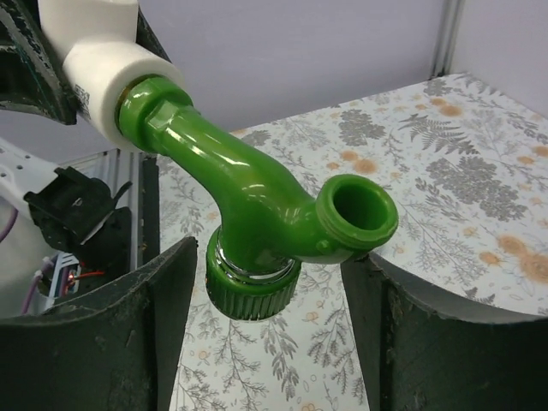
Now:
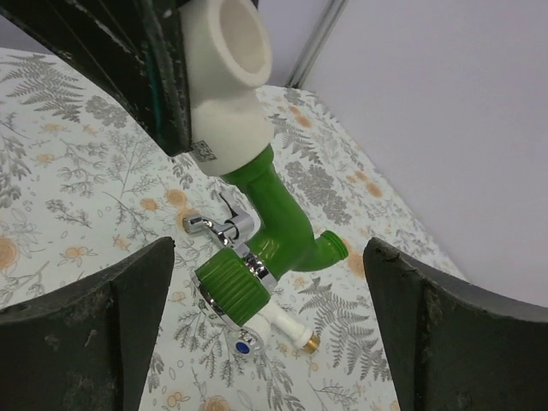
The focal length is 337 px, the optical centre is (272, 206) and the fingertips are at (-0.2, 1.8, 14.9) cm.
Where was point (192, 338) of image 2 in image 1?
[324, 355]
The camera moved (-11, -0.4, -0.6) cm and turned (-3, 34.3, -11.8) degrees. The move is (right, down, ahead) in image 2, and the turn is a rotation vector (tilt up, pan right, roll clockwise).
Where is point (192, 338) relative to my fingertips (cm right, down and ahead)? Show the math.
In image 1: (324, 355)
Lens distortion: small
Corrected for the turn = (324, 355) rotated by (3, -34.3, 11.8) degrees = (78, 336)
Shift in x = 78 − 192 = -114 px
Pixels from centre = 78 − 272 = -194 px
Depth = (focal length × move right − pixels from centre × move ahead) / shift = (337 × (-11) − (-194) × (-0.6)) / (-114) = (-3707 − 116.4) / (-114) = -3823.4 / (-114) = 33.5 cm
Right of the camera ≈ -8.1 cm
Down from the camera ≈ 13.3 cm
From the fingertips = (right, down, depth) − fingertips = (-8.1, 13.3, 33.5) − (-0.2, 1.8, 14.9) = (-7.9, 11.5, 18.6) cm
Between the fingers? no
